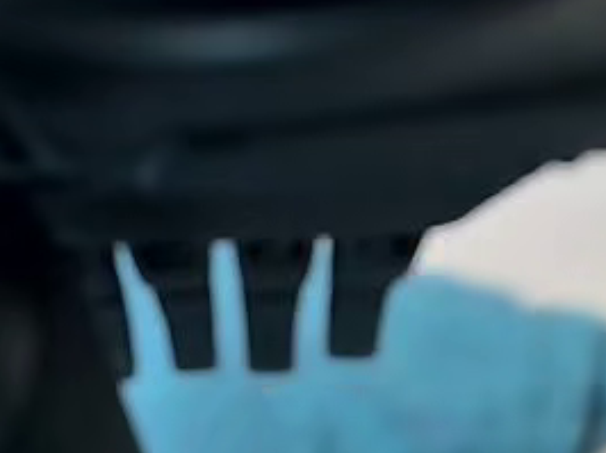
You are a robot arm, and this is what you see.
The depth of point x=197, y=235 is 7.5 cm.
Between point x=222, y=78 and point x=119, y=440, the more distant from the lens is point x=119, y=440.
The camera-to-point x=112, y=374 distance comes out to 7.8 cm.
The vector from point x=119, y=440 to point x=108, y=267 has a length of 2.7 cm.
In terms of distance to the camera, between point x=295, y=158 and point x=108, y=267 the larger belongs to point x=108, y=267.
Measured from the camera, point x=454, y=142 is 6.7 cm away.
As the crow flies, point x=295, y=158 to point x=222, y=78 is 1.2 cm.
